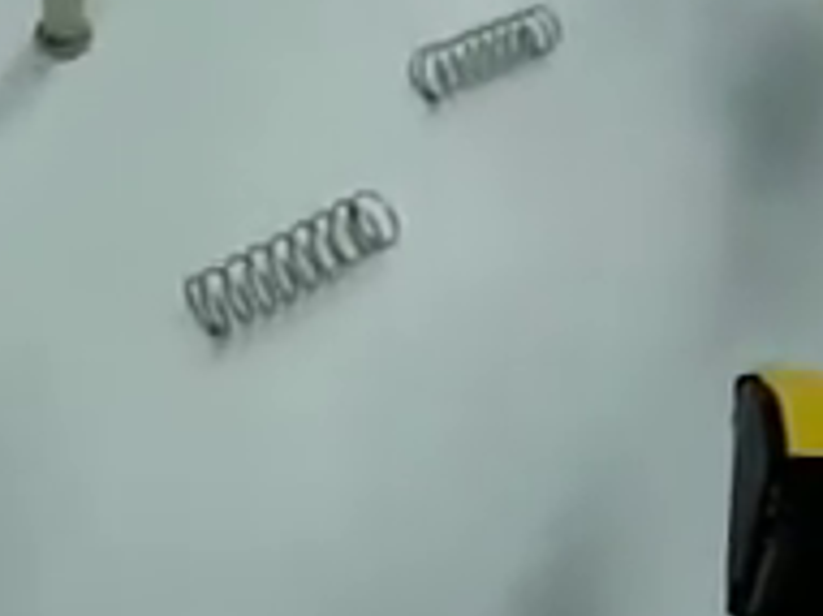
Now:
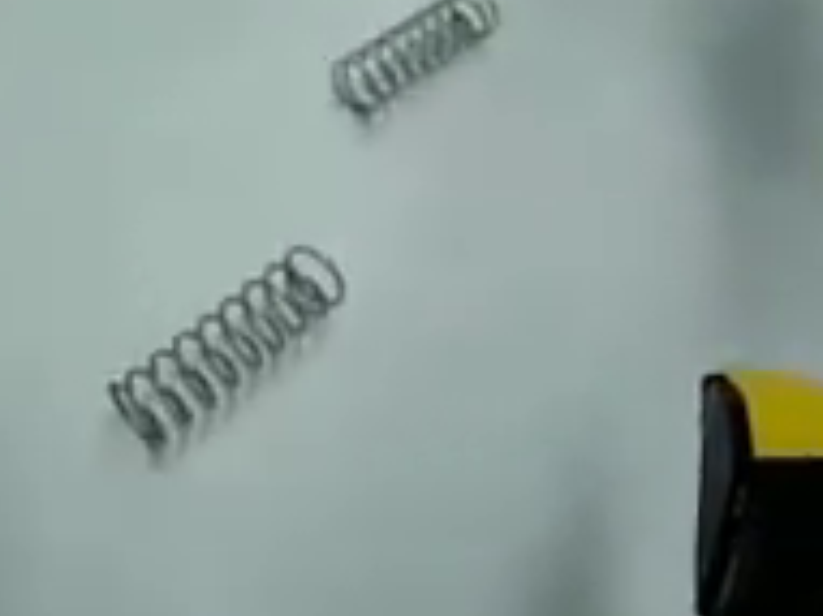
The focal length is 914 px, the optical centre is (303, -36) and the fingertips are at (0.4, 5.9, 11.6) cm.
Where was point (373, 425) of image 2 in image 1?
[409, 354]
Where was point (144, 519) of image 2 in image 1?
[197, 419]
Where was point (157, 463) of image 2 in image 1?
[219, 356]
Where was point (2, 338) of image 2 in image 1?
[89, 251]
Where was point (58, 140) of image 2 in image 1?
[165, 89]
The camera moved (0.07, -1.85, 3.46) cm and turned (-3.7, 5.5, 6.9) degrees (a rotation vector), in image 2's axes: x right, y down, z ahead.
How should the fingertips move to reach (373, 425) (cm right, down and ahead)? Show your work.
Same point in image 1: (409, 354)
Lens distortion: too large to triangulate
Depth ~ 16.6 cm
Right of the camera ~ 1.4 cm
Down from the camera ~ 9.2 cm
From the fingertips = (right, down, depth) - fingertips = (1.4, 9.2, 16.6) - (0.4, 5.9, 11.6) = (1.0, 3.3, 5.0) cm
Would the fingertips close on that exact spot? no
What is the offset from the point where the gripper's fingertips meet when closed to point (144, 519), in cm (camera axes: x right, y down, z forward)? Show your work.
Same point in image 1: (197, 419)
Lens distortion: too large to triangulate
Depth ~ 14.5 cm
Right of the camera ~ -2.9 cm
Down from the camera ~ 10.3 cm
From the fingertips = (right, down, depth) - fingertips = (-2.9, 10.3, 14.5) - (0.4, 5.9, 11.6) = (-3.3, 4.4, 2.9) cm
Would the fingertips close on that exact spot? no
